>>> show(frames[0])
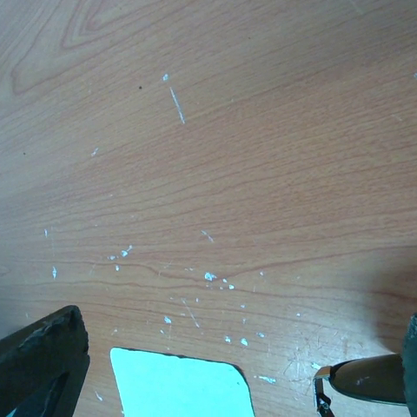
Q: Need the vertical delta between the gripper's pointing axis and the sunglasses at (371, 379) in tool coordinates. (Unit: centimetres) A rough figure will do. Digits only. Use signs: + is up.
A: -4
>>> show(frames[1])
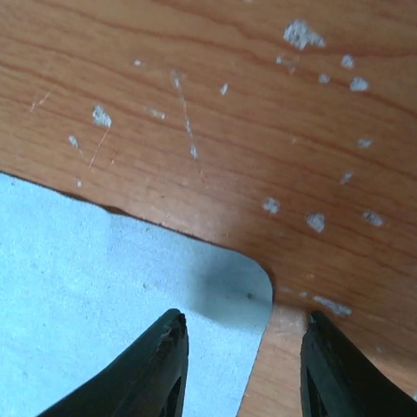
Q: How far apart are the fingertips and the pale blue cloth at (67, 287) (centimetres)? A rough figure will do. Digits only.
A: 6
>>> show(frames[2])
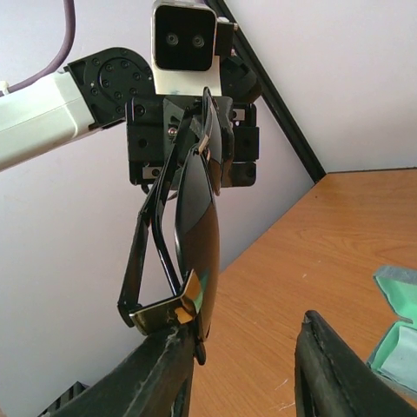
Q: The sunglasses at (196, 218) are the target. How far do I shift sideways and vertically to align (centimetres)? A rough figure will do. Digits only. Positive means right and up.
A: [-1, 3]
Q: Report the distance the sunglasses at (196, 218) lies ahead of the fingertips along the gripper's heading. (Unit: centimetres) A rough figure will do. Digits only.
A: 1
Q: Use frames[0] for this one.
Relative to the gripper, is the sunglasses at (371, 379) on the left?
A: no
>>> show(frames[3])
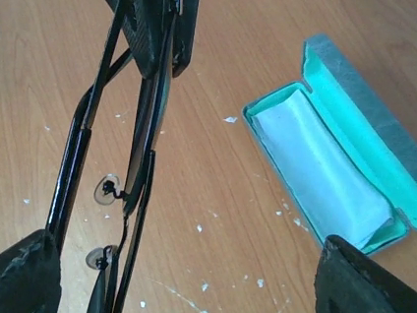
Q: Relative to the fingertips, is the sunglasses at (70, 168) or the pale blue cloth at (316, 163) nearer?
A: sunglasses
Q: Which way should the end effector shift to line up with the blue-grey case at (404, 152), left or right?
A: right
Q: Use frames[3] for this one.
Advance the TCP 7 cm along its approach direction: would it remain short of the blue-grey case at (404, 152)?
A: yes
